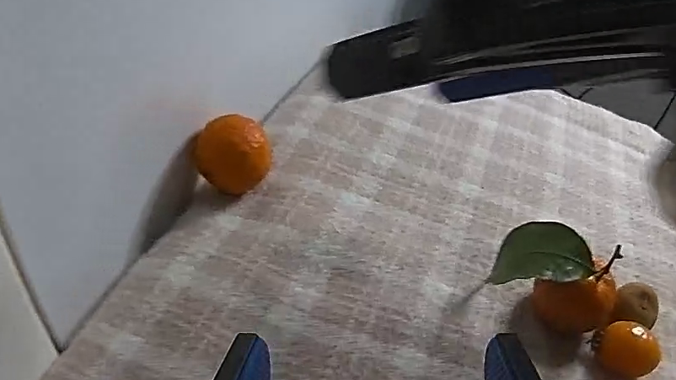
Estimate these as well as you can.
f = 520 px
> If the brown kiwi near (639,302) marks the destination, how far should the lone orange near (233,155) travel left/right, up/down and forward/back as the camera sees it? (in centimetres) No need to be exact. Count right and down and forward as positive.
(19, 7, -2)
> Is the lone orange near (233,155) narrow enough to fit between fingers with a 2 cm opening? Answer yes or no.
No.
